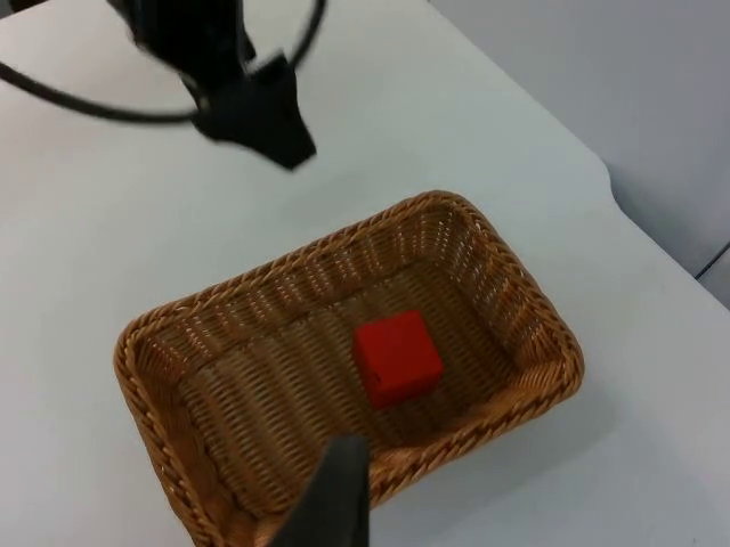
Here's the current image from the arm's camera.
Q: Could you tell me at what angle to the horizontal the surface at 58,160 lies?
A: Roughly 0°
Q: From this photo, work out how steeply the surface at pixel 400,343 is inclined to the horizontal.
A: Roughly 0°
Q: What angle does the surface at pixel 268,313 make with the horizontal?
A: Roughly 70°
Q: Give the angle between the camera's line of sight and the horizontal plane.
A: Roughly 60°
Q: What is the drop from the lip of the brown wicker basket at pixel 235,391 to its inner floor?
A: Roughly 5.4 cm
